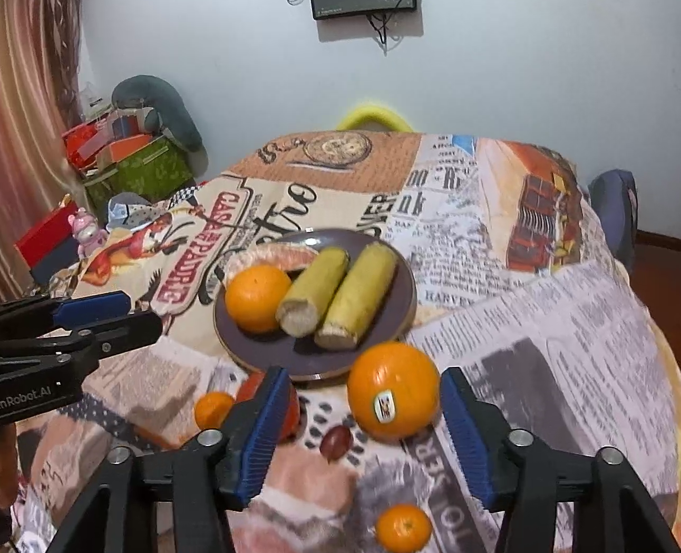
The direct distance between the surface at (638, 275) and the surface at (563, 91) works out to 34.7 inches.
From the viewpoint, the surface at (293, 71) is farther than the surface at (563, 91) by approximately 10.7 inches.
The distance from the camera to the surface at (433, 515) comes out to 6.4 inches.
